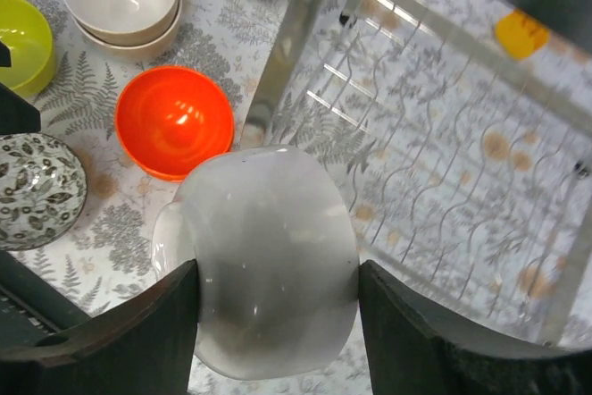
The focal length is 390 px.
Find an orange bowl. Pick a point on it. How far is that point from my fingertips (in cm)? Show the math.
Where the fingertips would meet: pixel (279, 266), depth ≈ 14.9 cm
Orange bowl: pixel (173, 113), depth ≈ 40.0 cm
Forward = object depth - fingertip depth = 40.0 - 14.9 = 25.1 cm
Right of the fingertips ≈ -11.1 cm
Down from the fingertips ≈ -12.7 cm
Straight-line distance = sqrt(forward^2 + right^2 + down^2) = sqrt(25.1^2 + (-11.1)^2 + (-12.7)^2) = 30.2 cm
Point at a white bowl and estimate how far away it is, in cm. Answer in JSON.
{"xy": [254, 216], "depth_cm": 13.8}
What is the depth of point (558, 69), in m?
0.549
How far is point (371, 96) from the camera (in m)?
0.499
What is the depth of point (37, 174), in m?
0.411
